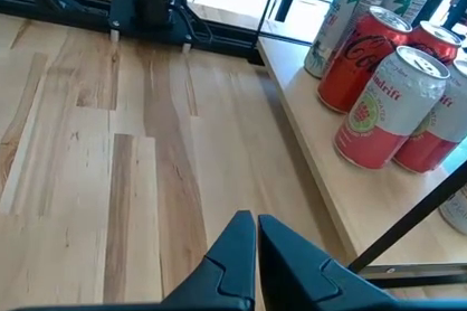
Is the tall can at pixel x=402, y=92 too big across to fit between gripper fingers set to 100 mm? No.
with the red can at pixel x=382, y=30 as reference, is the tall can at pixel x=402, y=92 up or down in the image down
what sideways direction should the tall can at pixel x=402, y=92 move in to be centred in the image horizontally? left
